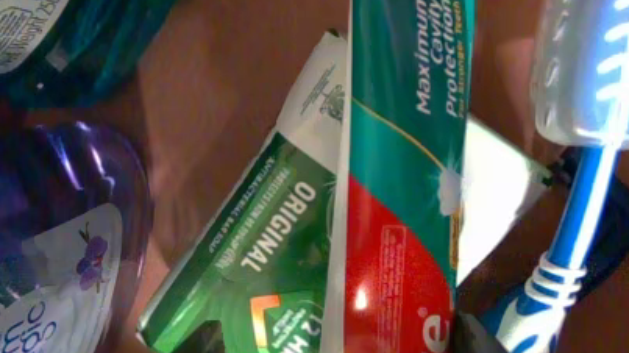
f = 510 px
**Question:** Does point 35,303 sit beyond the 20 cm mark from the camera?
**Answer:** No

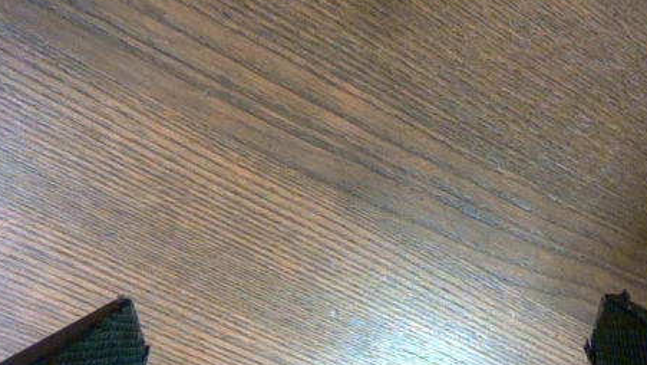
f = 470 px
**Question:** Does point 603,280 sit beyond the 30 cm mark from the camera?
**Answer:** No

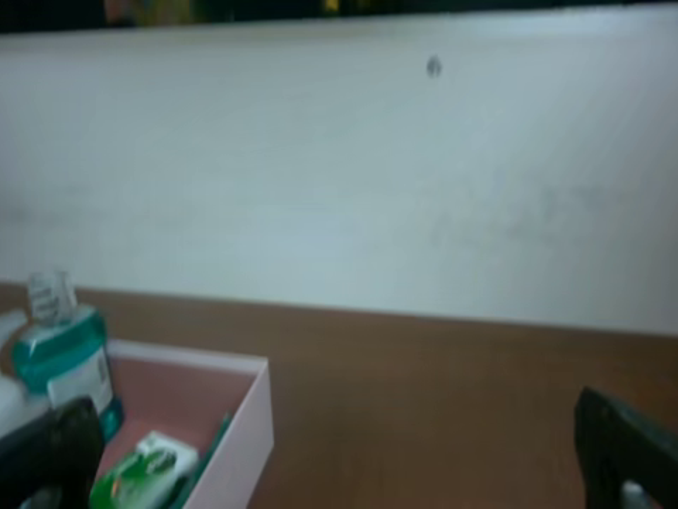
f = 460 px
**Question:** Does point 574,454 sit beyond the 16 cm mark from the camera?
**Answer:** No

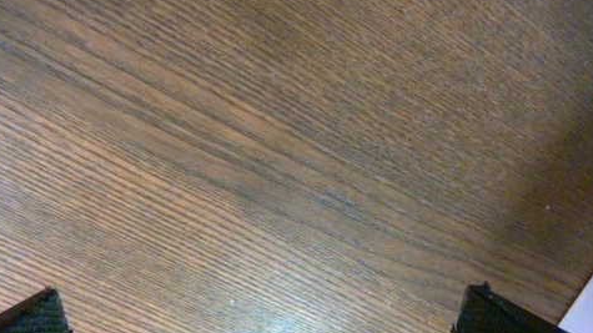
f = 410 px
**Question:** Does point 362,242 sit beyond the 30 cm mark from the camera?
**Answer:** No

